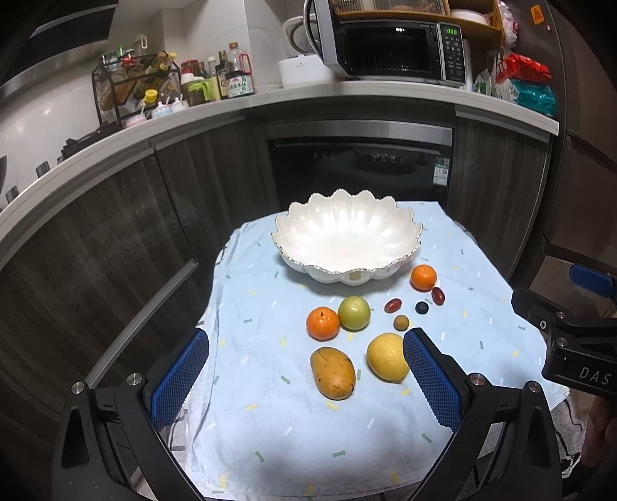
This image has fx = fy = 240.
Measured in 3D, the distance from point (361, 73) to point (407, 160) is 39.5cm.
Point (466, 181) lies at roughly 53.6cm from the camera.
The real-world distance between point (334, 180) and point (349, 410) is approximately 66.4cm.
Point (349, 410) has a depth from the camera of 23.3cm.
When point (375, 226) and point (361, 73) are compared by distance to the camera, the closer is point (375, 226).
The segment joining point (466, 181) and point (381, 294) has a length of 46.9cm.
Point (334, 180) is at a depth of 73.2cm.
